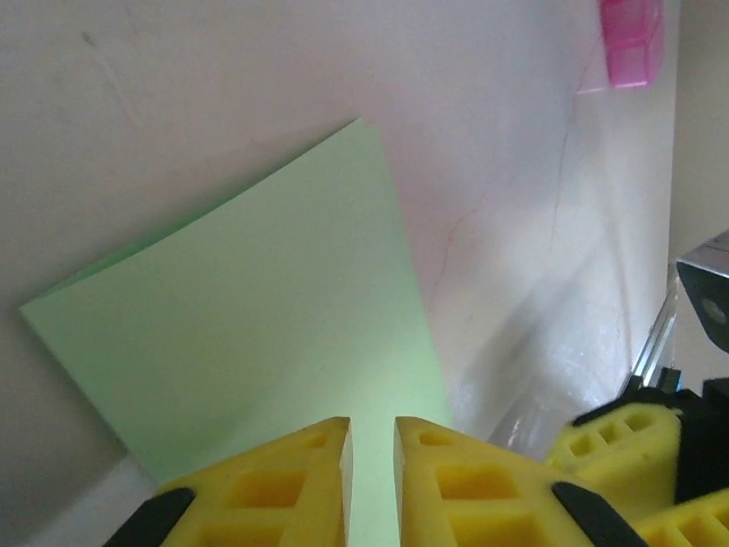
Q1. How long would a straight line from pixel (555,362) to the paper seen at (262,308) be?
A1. 224 millimetres.

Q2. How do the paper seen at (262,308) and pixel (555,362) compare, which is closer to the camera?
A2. The paper seen at (262,308).

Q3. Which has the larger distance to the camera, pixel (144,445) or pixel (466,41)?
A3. Pixel (466,41).

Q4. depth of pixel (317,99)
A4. 117 millimetres.

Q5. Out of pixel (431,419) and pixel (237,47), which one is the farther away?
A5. Pixel (431,419).

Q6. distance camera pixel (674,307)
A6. 591 millimetres.

